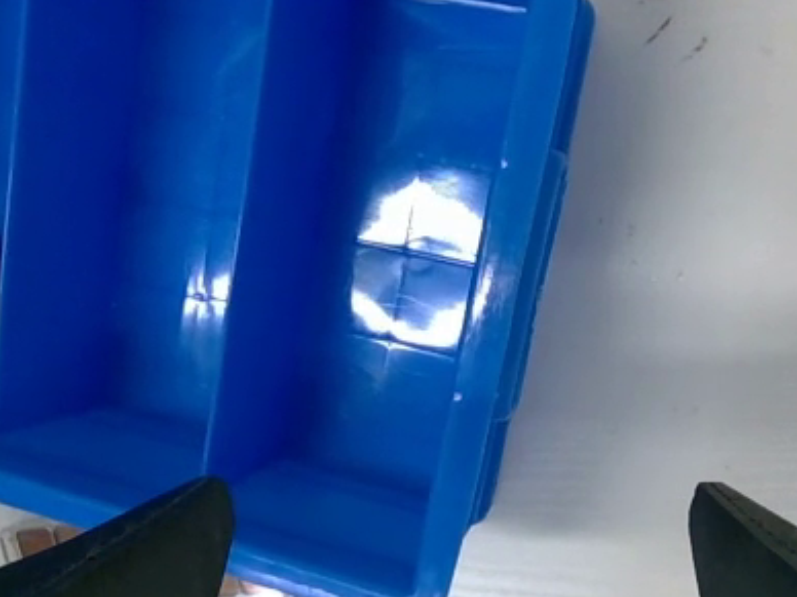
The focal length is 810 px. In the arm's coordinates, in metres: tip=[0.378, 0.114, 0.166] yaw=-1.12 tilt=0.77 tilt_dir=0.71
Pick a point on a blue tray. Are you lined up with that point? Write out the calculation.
Blue tray: pixel (253, 144)
Where the gripper would land if it went straight down: (571, 394)
Offset right in the picture: about -0.089 m
Offset up in the picture: about 0.081 m
Picture right, in the arm's axes = (cos(yaw), sin(yaw)) = (cos(-1.12), sin(-1.12)) = (0.436, -0.900)
Picture up, in the arm's axes = (-sin(yaw), cos(yaw)) = (0.900, 0.436)
Move = offset right * picture right + offset up * picture up = -0.089 * (0.436, -0.900) + 0.081 * (0.900, 0.436) = (0.034, 0.115) m
New position = tip + move = (0.378, 0.114) + (0.034, 0.115) = (0.412, 0.229) m
Length of the move = sqrt(0.034^2 + 0.115^2) = 0.120 m
Lined up (within 0.02 m)? 0.120 >= 0.02, so no
